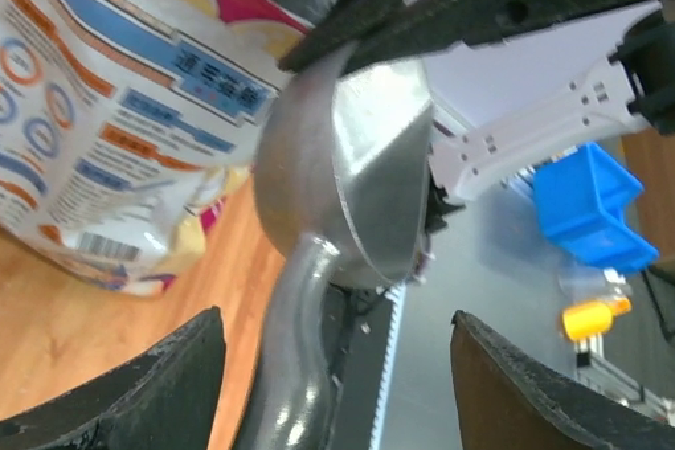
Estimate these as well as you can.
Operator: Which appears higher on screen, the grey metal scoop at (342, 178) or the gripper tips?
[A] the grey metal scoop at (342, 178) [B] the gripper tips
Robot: A
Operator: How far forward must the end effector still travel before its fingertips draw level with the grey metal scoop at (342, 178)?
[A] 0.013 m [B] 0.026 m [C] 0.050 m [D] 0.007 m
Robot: C
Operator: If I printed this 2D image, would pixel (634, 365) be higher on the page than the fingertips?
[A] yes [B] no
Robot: B
